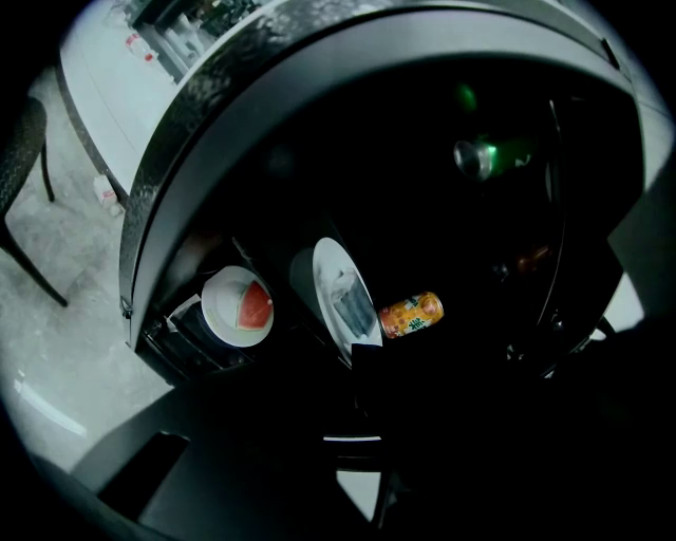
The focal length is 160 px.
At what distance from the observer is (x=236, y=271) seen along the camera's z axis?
0.924ft

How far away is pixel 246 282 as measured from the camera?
29.8 centimetres

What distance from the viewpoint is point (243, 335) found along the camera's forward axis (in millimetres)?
240

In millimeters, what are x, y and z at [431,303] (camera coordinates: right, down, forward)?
(153, 59, 248)

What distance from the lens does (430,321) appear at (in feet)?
0.82

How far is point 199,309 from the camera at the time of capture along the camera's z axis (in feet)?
0.63

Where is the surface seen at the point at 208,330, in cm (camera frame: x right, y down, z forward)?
(-21.1, 9.7, 20.2)

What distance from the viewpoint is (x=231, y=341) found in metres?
0.21

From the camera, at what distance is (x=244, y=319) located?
243mm

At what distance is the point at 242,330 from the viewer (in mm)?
244

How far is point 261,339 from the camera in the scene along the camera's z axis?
0.871 feet

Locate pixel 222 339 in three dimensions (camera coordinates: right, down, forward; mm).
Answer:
(-184, 109, 202)
